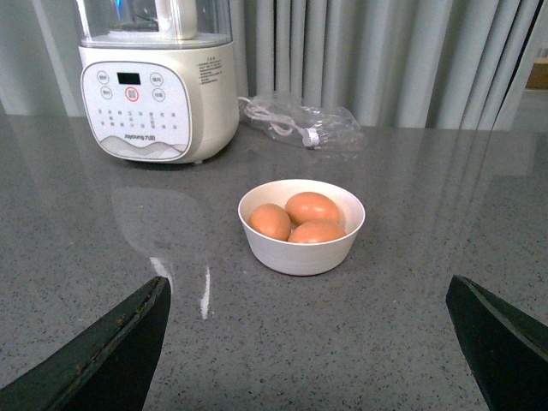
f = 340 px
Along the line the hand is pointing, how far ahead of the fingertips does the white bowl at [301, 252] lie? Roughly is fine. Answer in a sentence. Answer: The remaining forward travel before the fingers are even with the white bowl at [301, 252] is 15 cm.
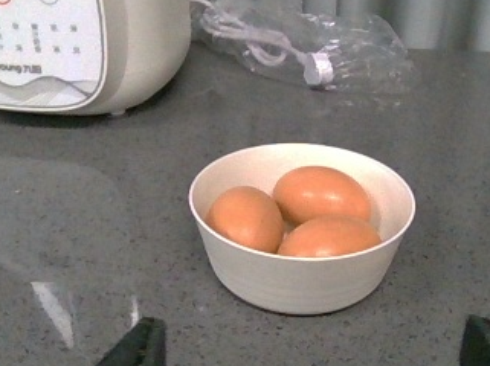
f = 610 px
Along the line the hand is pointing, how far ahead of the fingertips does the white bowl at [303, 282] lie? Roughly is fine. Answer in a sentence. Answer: The remaining forward travel before the fingers are even with the white bowl at [303, 282] is 15 cm.
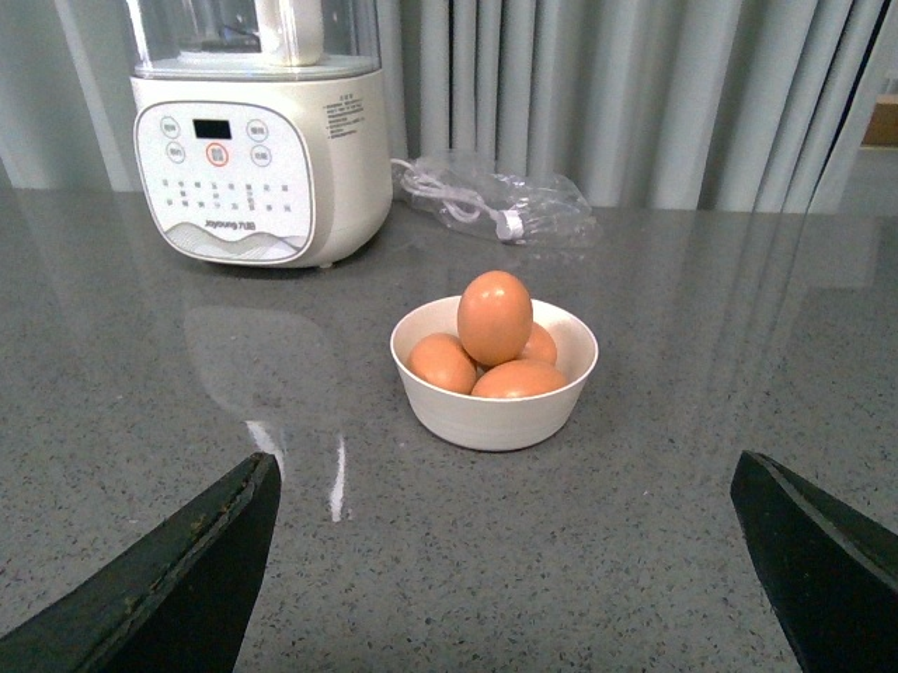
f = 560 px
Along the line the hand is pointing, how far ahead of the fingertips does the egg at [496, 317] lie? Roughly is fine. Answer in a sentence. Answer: The remaining forward travel before the fingers are even with the egg at [496, 317] is 19 cm.
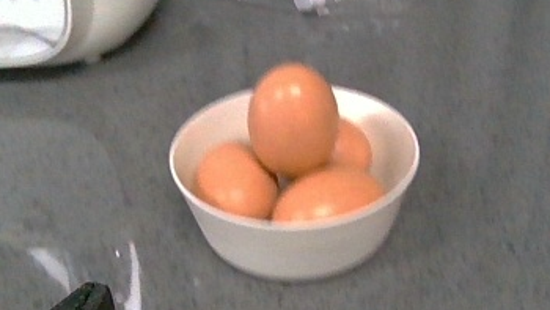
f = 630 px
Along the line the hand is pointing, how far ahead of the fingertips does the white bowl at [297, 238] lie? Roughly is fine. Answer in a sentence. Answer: The remaining forward travel before the fingers are even with the white bowl at [297, 238] is 13 cm.
